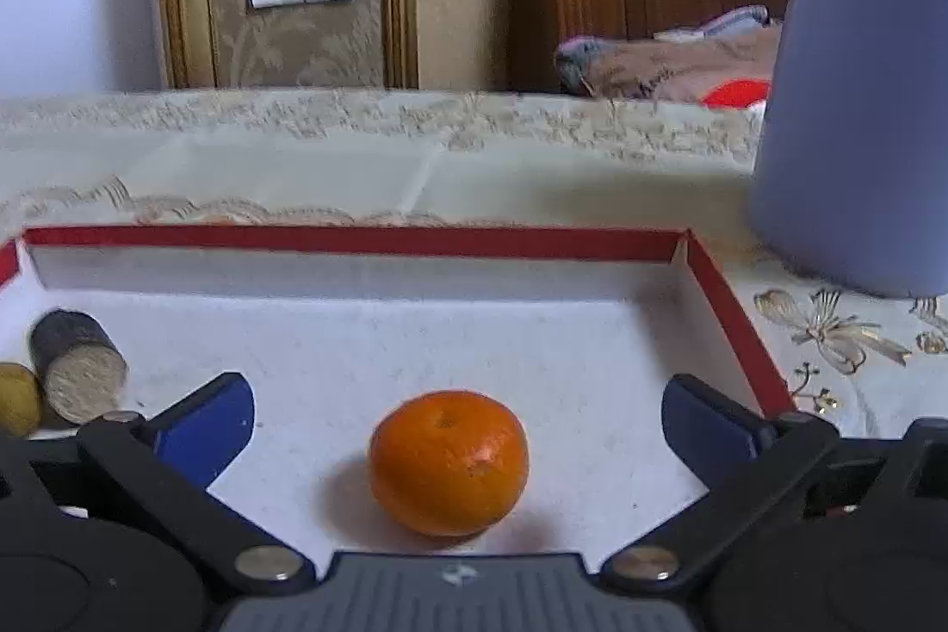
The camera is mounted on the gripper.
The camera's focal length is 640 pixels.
Q: A rope from the camera is just long enough to reach the orange at [449, 456]. Would it reach the jug at [884, 145] too?
A: no
B: yes
A: A
Q: After a horizontal mirror of the image, is the orange at [449, 456] found to the right or left of the jug at [884, 145]?
A: right
B: left
A: A
Q: From the camera's view, can you rule out the orange at [449, 456] being to the right of the jug at [884, 145]?
A: no
B: yes
A: B
